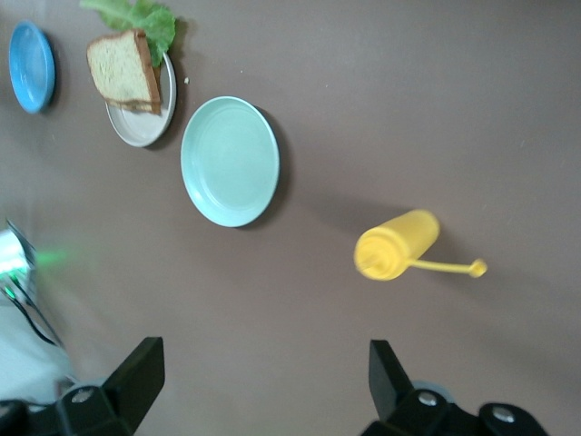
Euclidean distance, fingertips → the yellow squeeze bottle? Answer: 16.3cm
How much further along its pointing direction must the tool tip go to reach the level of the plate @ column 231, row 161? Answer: 41.1cm
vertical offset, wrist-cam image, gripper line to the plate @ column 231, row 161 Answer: Up 10.6cm
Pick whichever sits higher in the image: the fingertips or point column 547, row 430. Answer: The fingertips
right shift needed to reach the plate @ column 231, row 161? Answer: No
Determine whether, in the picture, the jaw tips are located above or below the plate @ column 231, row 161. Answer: Below
